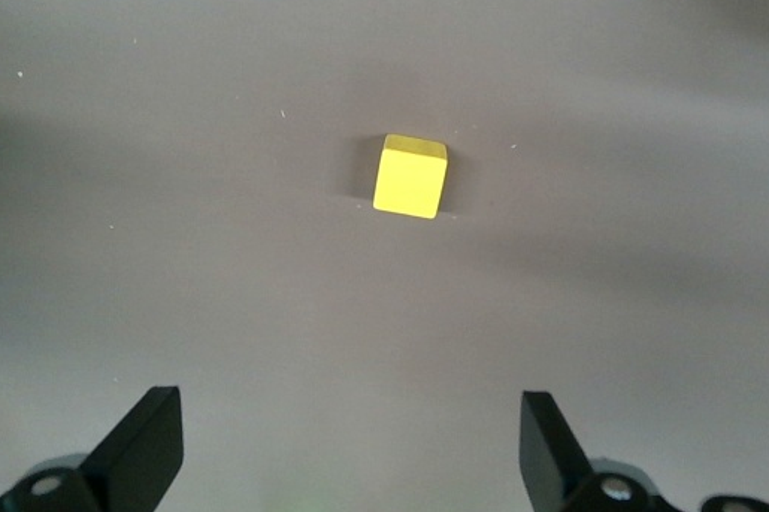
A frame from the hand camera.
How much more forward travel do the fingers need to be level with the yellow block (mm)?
Roughly 281 mm.

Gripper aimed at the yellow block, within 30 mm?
No.

